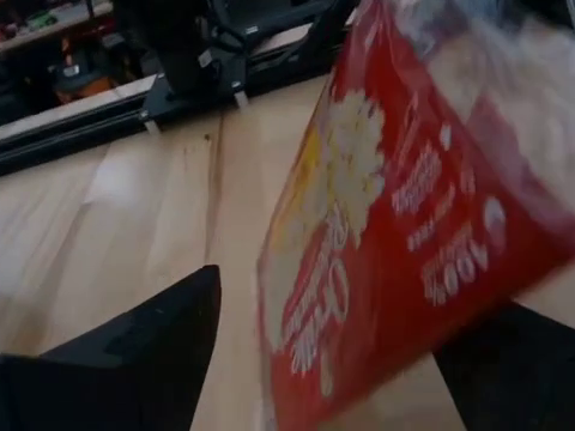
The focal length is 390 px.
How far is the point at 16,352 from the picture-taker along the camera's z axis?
25.7cm

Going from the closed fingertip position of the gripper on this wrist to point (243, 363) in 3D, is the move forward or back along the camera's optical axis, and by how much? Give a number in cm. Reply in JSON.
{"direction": "forward", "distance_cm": 9.5}

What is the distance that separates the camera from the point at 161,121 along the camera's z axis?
43.2cm

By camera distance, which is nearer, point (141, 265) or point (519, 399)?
point (519, 399)

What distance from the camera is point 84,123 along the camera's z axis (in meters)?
0.490

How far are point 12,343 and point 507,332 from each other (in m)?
0.308

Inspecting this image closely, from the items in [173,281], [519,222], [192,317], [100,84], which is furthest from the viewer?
[100,84]

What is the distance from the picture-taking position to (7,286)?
31.3 cm

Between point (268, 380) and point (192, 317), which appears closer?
point (192, 317)

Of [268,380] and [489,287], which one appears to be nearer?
[489,287]

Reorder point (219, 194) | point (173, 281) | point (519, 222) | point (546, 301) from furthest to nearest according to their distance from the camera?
1. point (219, 194)
2. point (173, 281)
3. point (546, 301)
4. point (519, 222)

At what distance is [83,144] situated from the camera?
1.522ft

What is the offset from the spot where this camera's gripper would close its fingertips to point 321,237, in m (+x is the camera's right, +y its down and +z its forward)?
(-0.001, -0.013, 0.012)

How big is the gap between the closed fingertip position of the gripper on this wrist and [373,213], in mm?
27

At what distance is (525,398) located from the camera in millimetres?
66

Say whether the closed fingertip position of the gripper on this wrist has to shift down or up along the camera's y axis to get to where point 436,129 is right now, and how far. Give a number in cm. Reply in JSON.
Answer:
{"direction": "up", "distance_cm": 3.7}

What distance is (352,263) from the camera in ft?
0.335

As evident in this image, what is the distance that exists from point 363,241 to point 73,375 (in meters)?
0.070

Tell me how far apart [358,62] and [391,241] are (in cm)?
5.2

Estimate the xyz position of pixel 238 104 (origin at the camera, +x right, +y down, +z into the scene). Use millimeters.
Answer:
(-52, -120, 422)

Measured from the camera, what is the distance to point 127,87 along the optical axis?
0.556 metres

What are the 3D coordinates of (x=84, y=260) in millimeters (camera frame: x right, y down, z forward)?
(-162, 36, 309)

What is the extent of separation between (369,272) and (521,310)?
33mm

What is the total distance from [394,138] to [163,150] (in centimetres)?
35.4

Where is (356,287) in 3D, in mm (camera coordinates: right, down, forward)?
(18, 19, 99)

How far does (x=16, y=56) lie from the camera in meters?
2.469

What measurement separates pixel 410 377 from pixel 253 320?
0.295 feet
